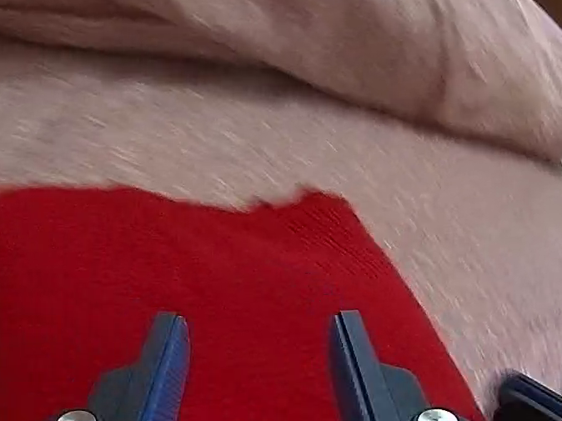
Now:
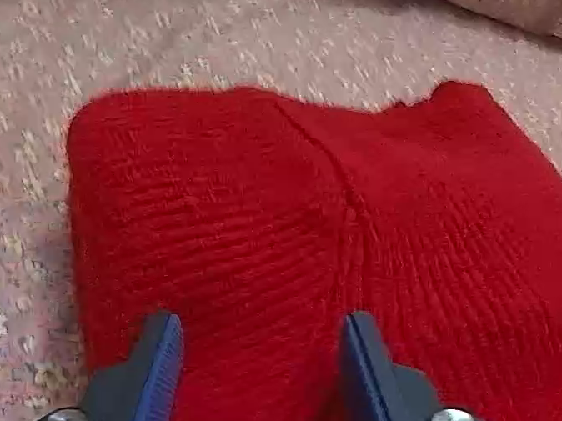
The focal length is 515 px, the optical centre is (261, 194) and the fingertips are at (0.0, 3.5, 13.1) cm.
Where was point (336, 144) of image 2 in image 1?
[201, 242]
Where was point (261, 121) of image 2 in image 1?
[133, 218]
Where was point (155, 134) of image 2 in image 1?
[41, 227]
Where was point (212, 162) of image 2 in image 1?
[92, 255]
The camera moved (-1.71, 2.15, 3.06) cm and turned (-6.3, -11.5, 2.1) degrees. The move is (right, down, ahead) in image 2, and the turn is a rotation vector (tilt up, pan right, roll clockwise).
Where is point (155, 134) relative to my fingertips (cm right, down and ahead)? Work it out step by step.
Match in image 1: (41, 227)
Lens distortion: too large to triangulate
Depth ≈ 16.6 cm
Right of the camera = (x - centre x) × depth / focal length = (155 - 261) × 16.6 / 515 = -3.4 cm
Down from the camera = (y - centre y) × depth / focal length = (134 - 194) × 16.6 / 515 = -1.9 cm
Offset = (right, down, depth) - fingertips = (-3.4, -1.9, 16.6) - (0.0, 3.5, 13.1) = (-3.4, -5.4, 3.5) cm
Would the fingertips close on that exact spot? no
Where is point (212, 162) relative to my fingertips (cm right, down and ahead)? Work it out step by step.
Match in image 1: (92, 255)
Lens distortion: too large to triangulate
Depth ≈ 16.4 cm
Right of the camera = (x - centre x) × depth / focal length = (212 - 261) × 16.4 / 515 = -1.6 cm
Down from the camera = (y - centre y) × depth / focal length = (162 - 194) × 16.4 / 515 = -1.0 cm
Offset = (right, down, depth) - fingertips = (-1.6, -1.0, 16.4) - (0.0, 3.5, 13.1) = (-1.6, -4.5, 3.3) cm
Would the fingertips close on that exact spot? no
